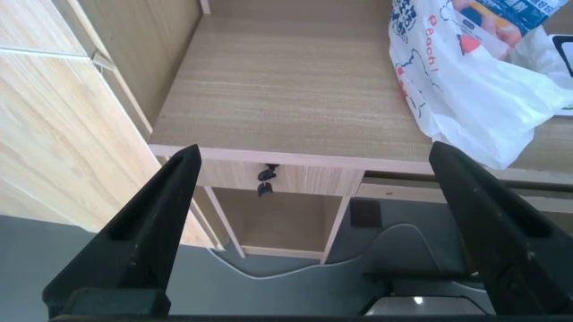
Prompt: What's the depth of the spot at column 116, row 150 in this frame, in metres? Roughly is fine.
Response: I'd say 0.50 m.

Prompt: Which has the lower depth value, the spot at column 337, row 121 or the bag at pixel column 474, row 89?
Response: the bag at pixel column 474, row 89

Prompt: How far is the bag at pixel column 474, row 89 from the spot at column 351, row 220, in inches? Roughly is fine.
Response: Approximately 32 in.

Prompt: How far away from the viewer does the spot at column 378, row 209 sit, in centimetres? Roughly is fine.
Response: It's 111 cm away.

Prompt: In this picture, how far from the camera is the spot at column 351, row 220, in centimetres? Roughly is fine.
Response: Roughly 109 cm.

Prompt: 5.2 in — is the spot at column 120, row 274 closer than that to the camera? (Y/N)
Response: Y

